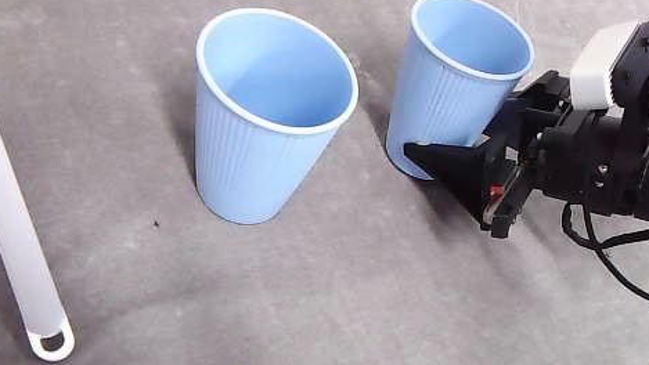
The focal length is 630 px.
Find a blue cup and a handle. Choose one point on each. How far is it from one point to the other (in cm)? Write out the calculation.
Blue cup: pixel (276, 82), depth ~ 37.1 cm
Handle: pixel (44, 320), depth ~ 31.2 cm
Gap across the image ~ 17.0 cm
Depth gap = 37.1 - 31.2 = 5.9 cm
Total distance = sqrt(gap across the image**2 + depth gap**2) = sqrt(17.0**2 + 5.9**2) = 18.0 cm
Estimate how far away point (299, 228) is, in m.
0.41
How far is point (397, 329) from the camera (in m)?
0.40
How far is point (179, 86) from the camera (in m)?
0.43
